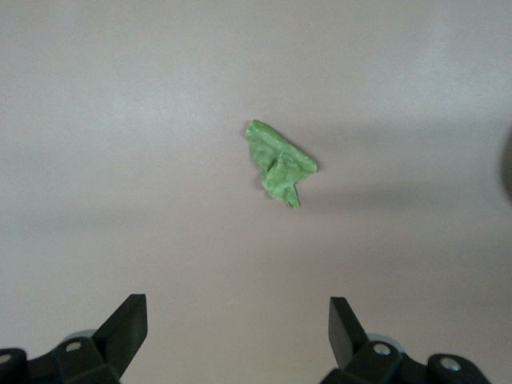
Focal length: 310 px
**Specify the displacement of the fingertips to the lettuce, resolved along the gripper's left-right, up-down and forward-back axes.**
The fingertips need to go 3.8cm to the right, 8.1cm up and 30.3cm forward.

